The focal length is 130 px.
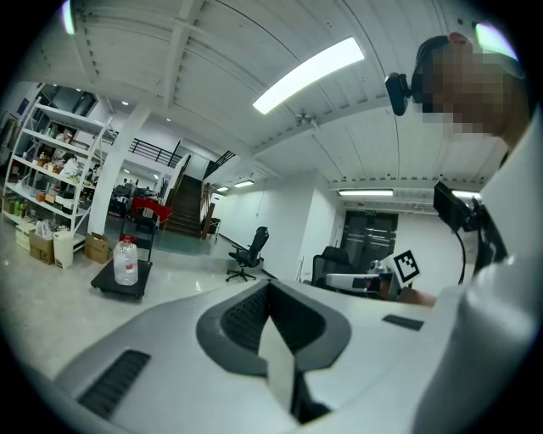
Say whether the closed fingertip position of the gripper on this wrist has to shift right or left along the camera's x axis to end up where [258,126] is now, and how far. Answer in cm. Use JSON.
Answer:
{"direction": "left", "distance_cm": 20.7}

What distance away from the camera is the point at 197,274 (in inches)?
82.35

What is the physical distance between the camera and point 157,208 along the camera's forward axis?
2359 mm

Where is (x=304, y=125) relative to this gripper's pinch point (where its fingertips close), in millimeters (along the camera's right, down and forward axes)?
(517, -1441, 1548)

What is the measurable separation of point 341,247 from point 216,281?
4302mm

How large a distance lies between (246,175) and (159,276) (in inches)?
152.83

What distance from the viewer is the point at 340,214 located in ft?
13.943

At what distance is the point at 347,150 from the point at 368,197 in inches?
88.31

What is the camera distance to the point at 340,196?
390.8 cm

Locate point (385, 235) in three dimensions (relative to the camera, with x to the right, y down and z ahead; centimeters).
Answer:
(384.9, 59.9, 335.9)

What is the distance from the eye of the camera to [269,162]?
3.066m

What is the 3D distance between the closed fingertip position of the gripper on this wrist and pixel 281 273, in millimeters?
3036

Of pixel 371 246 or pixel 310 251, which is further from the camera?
pixel 371 246

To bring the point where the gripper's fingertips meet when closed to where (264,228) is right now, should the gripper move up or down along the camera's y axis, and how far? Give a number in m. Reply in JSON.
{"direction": "down", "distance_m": 0.167}

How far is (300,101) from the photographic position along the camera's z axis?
1316 mm

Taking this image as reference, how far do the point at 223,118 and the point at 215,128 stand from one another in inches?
13.08

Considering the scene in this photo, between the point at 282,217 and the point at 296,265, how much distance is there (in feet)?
4.195

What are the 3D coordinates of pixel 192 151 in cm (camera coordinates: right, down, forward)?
(-528.3, -452.7, 740.0)

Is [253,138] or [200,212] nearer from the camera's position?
[253,138]

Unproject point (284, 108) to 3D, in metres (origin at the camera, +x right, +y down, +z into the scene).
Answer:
(0.217, -1.565, 1.492)

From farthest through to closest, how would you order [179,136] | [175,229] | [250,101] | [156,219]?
[179,136] > [175,229] > [156,219] > [250,101]

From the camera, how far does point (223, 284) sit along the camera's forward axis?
2.060 meters

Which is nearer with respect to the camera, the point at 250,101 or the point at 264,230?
the point at 250,101

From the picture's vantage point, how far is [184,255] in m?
2.128

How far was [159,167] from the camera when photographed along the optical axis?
5523 mm

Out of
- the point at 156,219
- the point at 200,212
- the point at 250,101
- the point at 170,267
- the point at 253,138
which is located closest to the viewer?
the point at 250,101

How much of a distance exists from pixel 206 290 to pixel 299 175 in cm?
323.0
